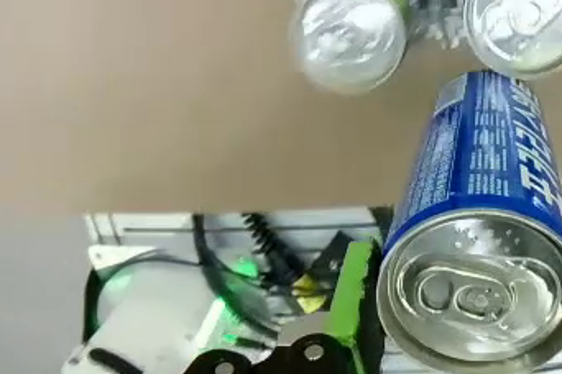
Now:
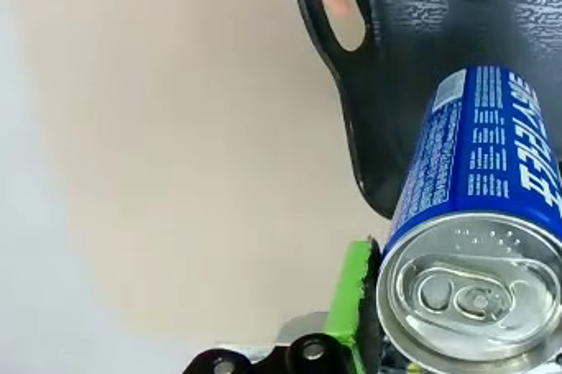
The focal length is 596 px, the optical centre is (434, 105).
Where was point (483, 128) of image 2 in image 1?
moved
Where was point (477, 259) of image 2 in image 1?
moved
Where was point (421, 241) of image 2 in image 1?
moved
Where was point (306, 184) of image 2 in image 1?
out of view
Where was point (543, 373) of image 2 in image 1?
hidden
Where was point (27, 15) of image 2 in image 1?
out of view
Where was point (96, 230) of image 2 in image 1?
out of view
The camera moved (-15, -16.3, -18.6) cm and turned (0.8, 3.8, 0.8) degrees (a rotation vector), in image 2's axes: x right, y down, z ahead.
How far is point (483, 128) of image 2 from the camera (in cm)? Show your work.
Same point in image 1: it moved, so can't triangulate
Estimated depth ≈ 17.6 cm
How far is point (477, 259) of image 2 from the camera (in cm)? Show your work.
Same point in image 1: it moved, so can't triangulate
Estimated depth ≈ 12.9 cm
